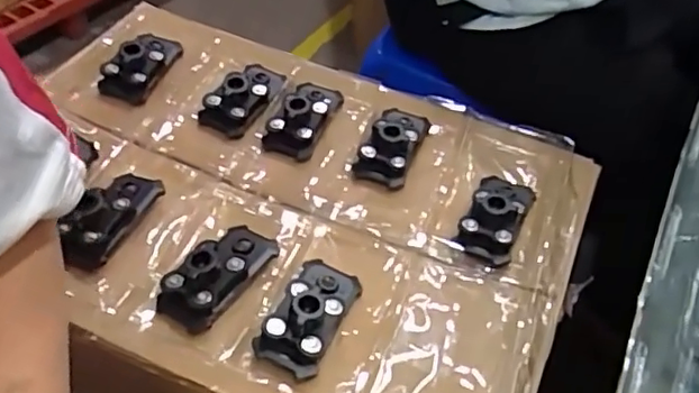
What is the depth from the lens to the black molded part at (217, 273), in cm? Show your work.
Edge pixels: (252, 230), (170, 317)
True span across the view ≈ 9.7 cm
Span in pixels = √((252 − 170)² + (317 − 230)²) = 120 px
Focal length ≈ 650 px
Depth = focal length × true span ÷ span in pixels = 650 × 9.7 ÷ 120 = 52.5 cm
